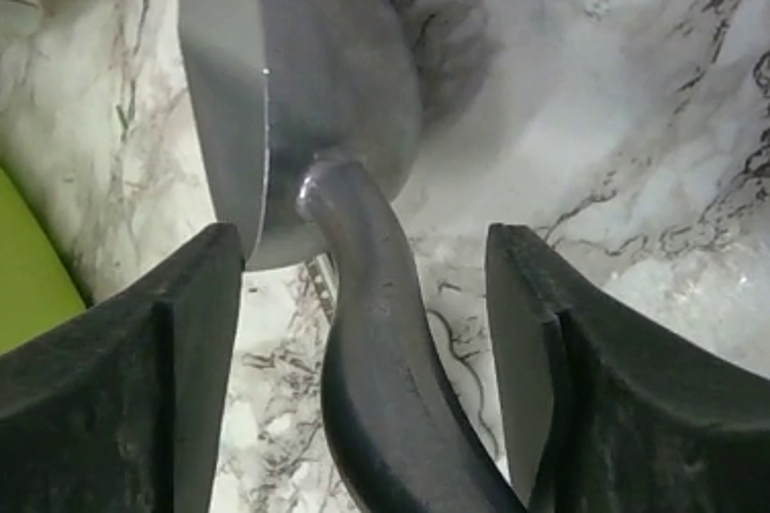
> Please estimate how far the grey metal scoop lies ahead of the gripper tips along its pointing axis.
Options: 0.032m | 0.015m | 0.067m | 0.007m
0.032m
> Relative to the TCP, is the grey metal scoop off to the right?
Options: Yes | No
No
